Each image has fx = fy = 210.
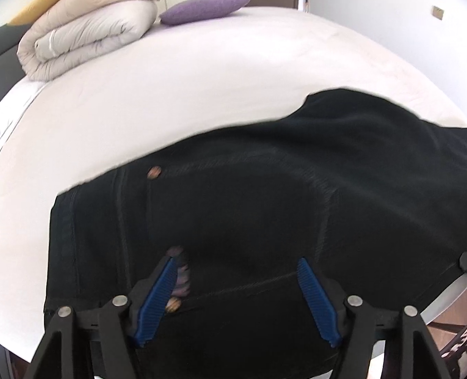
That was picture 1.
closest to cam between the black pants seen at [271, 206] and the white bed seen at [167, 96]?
black pants

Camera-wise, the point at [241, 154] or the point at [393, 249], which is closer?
point at [393, 249]

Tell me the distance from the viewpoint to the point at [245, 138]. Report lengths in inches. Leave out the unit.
8.1

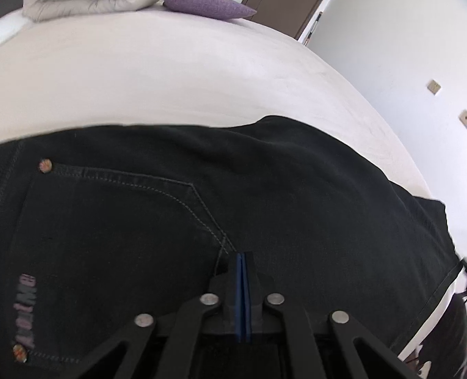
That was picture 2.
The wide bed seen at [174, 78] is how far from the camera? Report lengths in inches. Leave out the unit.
10.8

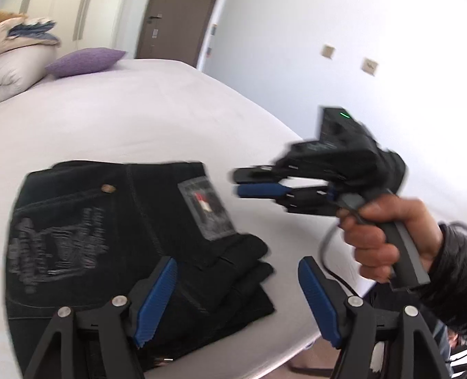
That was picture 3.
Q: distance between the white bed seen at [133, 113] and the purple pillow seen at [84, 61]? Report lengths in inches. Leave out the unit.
30.6

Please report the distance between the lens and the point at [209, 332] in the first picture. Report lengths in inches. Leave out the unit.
4.5

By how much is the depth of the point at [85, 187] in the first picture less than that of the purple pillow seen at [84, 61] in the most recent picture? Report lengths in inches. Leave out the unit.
21.9

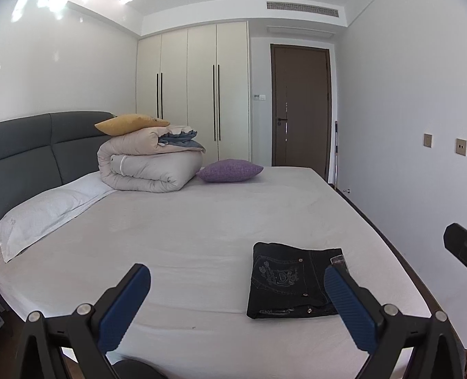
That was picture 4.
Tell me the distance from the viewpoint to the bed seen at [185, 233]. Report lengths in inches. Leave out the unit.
32.6

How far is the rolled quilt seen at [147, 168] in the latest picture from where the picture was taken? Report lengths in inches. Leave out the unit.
52.5

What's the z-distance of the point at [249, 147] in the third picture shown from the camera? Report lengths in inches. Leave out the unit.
18.5

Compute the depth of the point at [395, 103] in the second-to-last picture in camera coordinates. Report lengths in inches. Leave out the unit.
36.2

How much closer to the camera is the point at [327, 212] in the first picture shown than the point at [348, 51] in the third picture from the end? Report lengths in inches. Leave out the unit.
66.5

